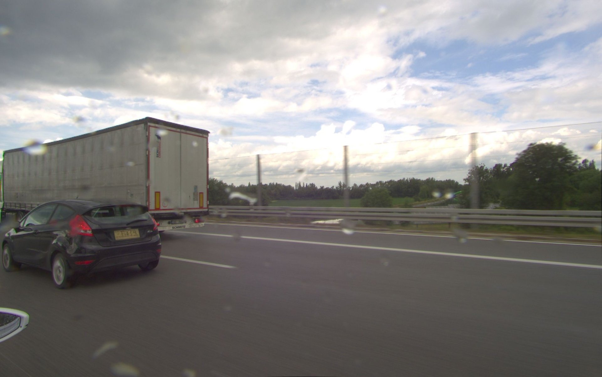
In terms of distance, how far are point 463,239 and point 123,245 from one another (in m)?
10.6

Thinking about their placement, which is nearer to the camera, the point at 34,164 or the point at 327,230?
the point at 327,230

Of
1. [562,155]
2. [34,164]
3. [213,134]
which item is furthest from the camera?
[562,155]

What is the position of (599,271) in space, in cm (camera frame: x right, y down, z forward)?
(597, 149, 616)

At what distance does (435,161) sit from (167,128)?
1120 centimetres

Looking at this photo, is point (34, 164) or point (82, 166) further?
point (34, 164)

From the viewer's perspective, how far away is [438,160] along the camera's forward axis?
13.9 m

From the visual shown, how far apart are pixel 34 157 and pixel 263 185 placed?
38.1 feet

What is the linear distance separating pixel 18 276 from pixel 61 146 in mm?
9716

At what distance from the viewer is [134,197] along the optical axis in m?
10.4

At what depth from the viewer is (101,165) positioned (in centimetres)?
1167

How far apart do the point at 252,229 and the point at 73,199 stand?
24.6ft

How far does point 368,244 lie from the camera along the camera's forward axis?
32.0 feet

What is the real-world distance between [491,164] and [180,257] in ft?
41.8

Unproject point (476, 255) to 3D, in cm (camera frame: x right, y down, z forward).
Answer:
(446, 149, 784)

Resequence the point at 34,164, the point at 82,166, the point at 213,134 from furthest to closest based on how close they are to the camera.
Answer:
the point at 34,164 > the point at 82,166 > the point at 213,134

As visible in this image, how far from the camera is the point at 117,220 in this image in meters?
4.48

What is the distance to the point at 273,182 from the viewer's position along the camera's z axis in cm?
1894

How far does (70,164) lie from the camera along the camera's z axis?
42.7 ft

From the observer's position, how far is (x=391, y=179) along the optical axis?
49.6ft

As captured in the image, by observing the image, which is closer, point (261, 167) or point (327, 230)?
point (327, 230)

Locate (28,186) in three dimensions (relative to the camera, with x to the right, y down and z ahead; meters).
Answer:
(-13.79, -0.39, 15.53)

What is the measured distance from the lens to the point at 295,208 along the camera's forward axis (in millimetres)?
16706
